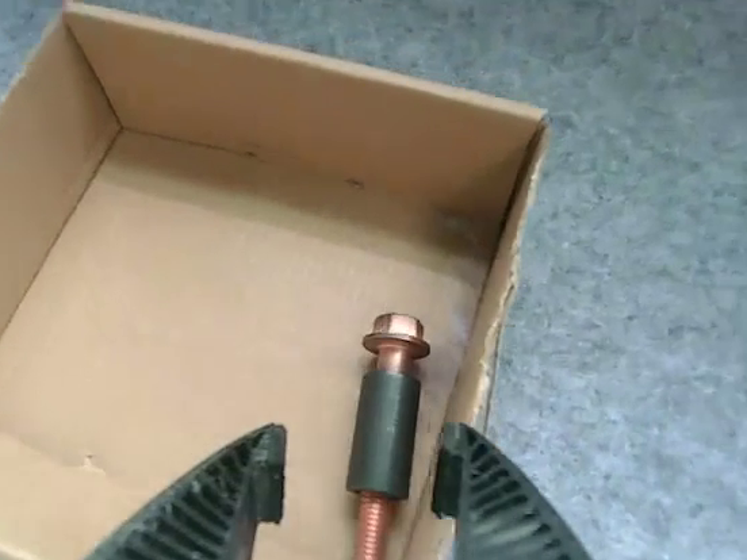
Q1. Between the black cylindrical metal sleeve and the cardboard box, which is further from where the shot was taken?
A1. the cardboard box

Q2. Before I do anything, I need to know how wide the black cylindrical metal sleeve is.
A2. 17 mm

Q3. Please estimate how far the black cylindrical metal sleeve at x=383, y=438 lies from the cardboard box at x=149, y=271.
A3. 103 mm

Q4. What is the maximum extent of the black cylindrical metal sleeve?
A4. 34 mm

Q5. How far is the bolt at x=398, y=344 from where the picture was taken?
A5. 184 mm

